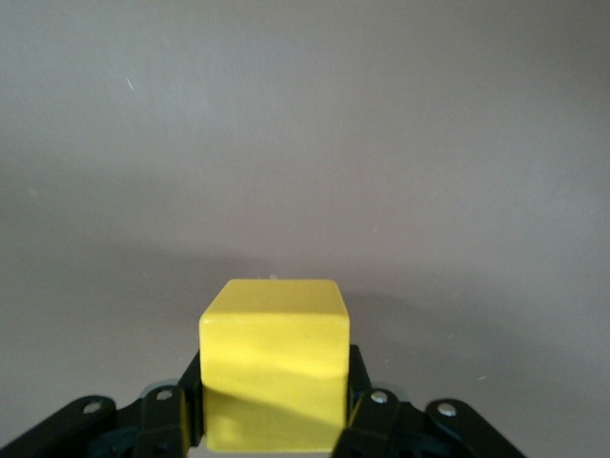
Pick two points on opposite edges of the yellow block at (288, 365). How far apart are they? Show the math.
Real span ≈ 5.1 cm
Edges: (201, 365), (348, 365)
Apparent span = 348 − 201 = 147 px
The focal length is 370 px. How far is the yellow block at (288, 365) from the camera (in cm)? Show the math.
Distance from the camera = focal length × real span ÷ apparent span = 370 × 5.1 ÷ 147 = 12.8 cm
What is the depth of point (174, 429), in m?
0.095
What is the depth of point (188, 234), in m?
0.237
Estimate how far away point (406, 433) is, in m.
0.103
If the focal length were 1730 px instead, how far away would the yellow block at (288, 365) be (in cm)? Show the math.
Distance from the camera = focal length × real span ÷ apparent span = 1730 × 5.1 ÷ 147 = 60.0 cm
